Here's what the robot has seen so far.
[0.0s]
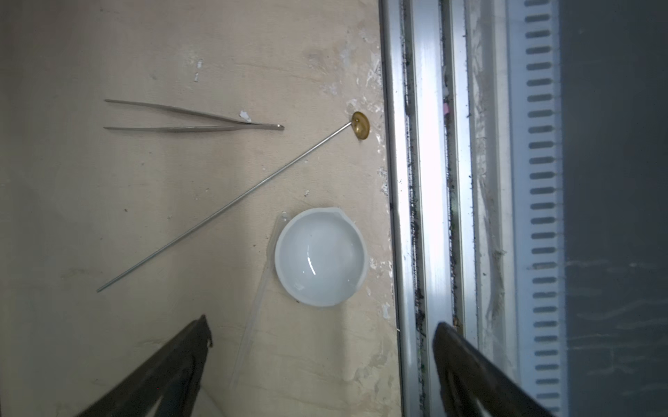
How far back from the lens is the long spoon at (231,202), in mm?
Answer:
185 millimetres.
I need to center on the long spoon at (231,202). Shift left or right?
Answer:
Left.
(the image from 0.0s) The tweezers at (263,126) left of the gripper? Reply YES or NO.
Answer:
YES.
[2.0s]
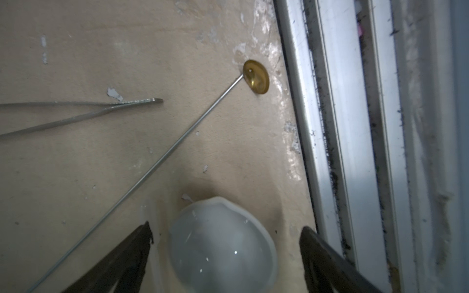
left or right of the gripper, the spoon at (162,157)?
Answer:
Left.
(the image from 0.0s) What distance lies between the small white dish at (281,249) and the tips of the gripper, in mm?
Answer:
79 millimetres.
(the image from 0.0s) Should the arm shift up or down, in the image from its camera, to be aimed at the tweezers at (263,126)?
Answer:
Up.
